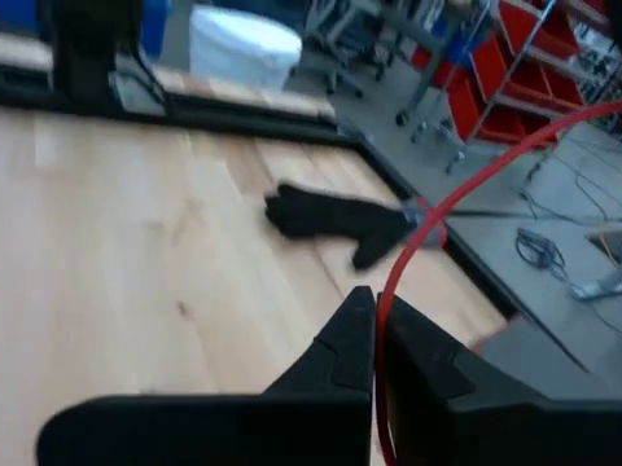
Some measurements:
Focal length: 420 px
Q: From the camera, how far is pixel (586, 269)?
[A] 0.660 m [B] 2.451 m [C] 1.272 m [D] 4.723 m
A: B
Q: From the camera, how far is the black glove at (334, 216)?
[A] 0.223 m [B] 0.447 m [C] 0.157 m [D] 0.315 m
A: B
Q: From the camera, how far is pixel (314, 329)?
[A] 0.333 m [B] 0.203 m [C] 0.124 m
A: A
Q: From the camera, how far is pixel (51, 442)?
[A] 0.012 m [B] 0.062 m [C] 0.021 m [D] 0.036 m
A: D
Q: From the camera, how far is pixel (100, 170)?
[A] 0.590 m [B] 0.398 m [C] 0.268 m [D] 0.874 m
A: B
Q: From the camera, how far is pixel (559, 215)?
[A] 1.578 m [B] 3.053 m
A: B
